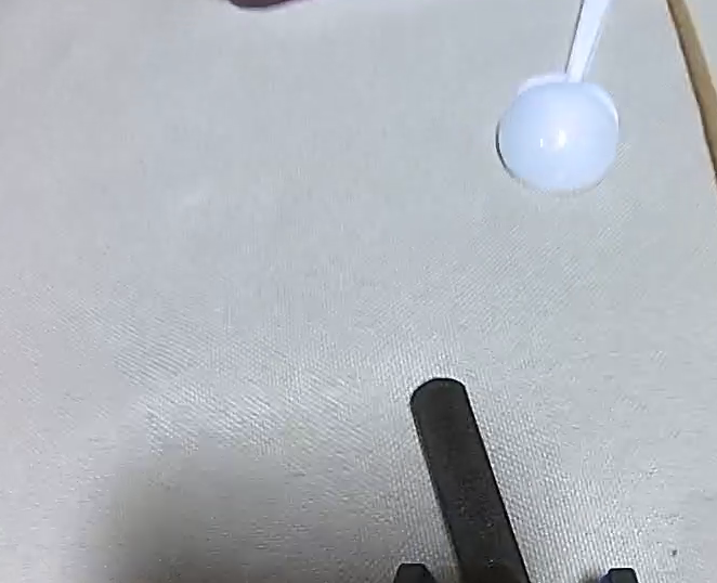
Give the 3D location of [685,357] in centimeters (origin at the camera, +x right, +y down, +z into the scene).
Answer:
(7.4, 1.4, 13.8)

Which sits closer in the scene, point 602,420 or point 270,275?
point 602,420

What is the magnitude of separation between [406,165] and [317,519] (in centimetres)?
9.8

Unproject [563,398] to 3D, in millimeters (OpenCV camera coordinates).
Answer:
(43, 22, 136)

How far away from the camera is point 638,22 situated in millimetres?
220

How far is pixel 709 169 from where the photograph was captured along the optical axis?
0.566 feet

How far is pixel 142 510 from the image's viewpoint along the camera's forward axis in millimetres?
132

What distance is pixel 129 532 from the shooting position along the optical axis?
5.08 inches

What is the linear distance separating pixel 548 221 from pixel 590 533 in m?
0.080

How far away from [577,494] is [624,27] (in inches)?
6.91

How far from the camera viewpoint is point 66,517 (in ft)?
0.435

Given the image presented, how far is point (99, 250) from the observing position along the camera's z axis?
0.574ft

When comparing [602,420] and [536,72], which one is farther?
[536,72]

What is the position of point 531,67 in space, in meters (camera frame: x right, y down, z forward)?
(0.052, -0.074, 0.204)

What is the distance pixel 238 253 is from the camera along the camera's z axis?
0.168 meters

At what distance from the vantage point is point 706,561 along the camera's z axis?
0.363 feet

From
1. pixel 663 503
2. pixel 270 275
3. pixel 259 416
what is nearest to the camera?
pixel 663 503

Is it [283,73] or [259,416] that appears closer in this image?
[259,416]

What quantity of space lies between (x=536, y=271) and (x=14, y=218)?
0.512ft

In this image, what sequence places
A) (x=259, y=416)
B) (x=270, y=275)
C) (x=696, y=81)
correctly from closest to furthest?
1. (x=259, y=416)
2. (x=270, y=275)
3. (x=696, y=81)

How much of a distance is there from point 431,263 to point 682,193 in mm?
74

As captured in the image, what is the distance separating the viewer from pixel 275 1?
240 mm
